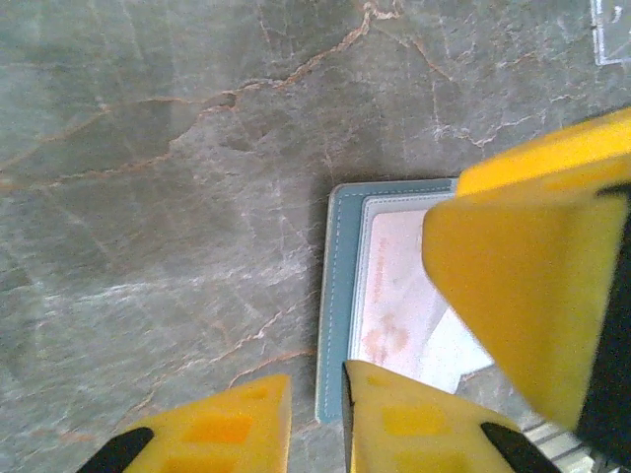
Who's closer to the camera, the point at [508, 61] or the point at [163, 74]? The point at [163, 74].
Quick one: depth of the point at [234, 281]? About 14.0 centimetres.
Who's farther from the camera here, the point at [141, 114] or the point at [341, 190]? The point at [341, 190].
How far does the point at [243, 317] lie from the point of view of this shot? About 14.7 centimetres.
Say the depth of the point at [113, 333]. About 12.8 centimetres.
